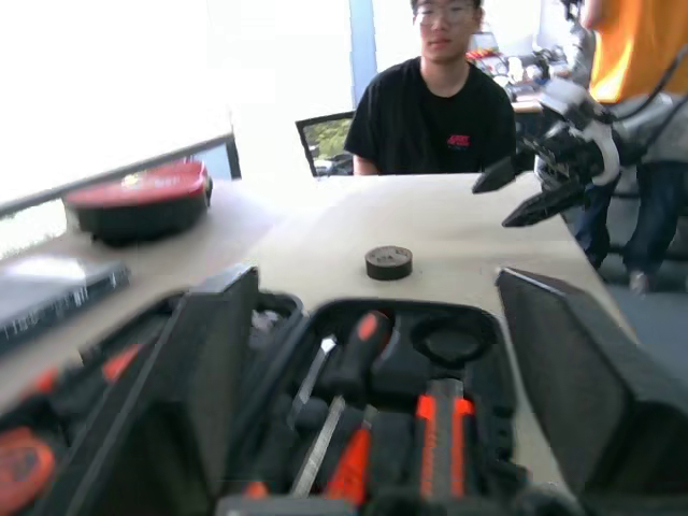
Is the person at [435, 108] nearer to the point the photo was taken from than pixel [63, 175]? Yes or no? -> No
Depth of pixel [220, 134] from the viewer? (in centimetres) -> I'd estimate 147.1 centimetres.
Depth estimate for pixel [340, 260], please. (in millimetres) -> Close to 484 millimetres.
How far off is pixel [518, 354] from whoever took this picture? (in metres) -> About 0.094 metres.
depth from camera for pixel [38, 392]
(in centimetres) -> Looks like 26.4 centimetres.
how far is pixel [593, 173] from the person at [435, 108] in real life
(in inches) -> That's roughly 28.1 inches.
